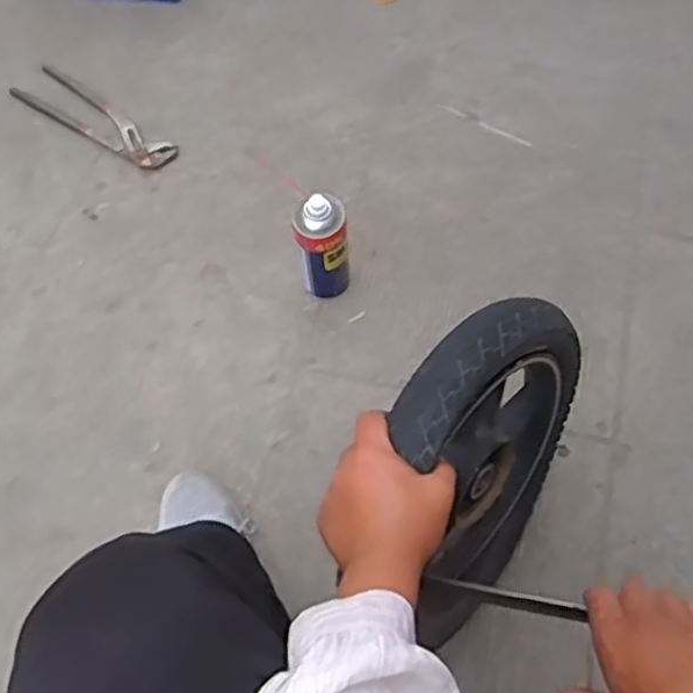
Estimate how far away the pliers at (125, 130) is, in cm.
113.3
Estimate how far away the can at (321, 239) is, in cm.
91.8
